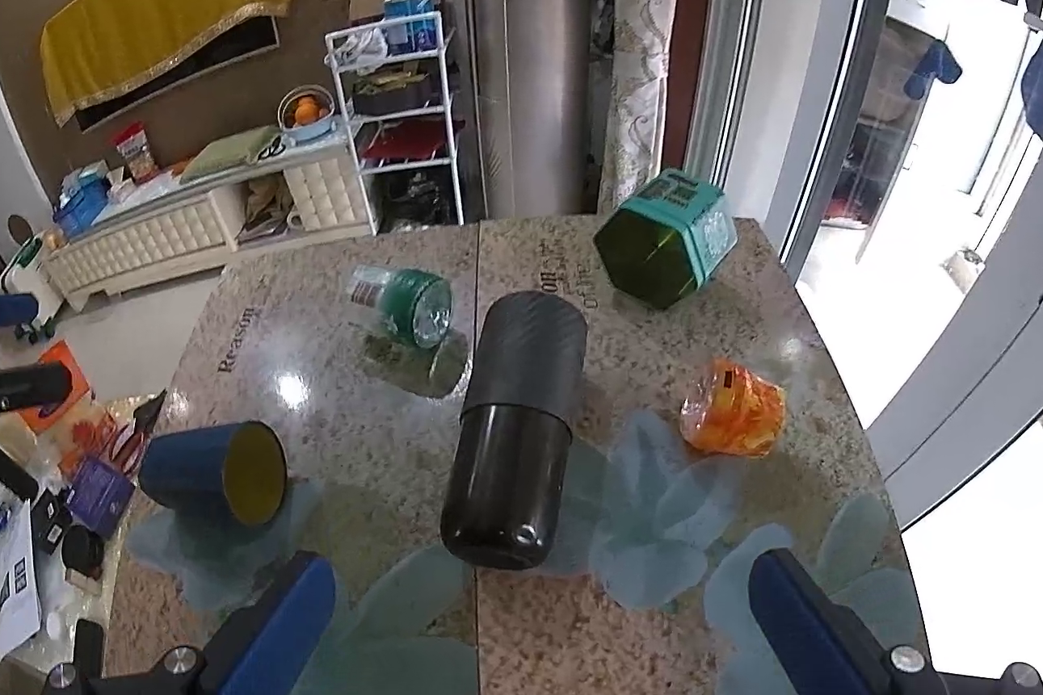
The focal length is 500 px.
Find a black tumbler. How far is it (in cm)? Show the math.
Location: (524, 385)
Edge pixels: (461, 419), (571, 441)
Size in the image = sqrt((571 - 461)**2 + (441 - 419)**2) = 112 px
Real size ~ 6.8 cm
Distance from the camera = focal length * real size / size in the image = 500 * 6.8 / 112 = 30.4 cm
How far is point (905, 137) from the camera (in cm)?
101.6
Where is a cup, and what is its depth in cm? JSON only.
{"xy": [228, 473], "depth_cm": 27.5}
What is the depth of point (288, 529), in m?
0.324
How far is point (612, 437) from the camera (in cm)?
36.5
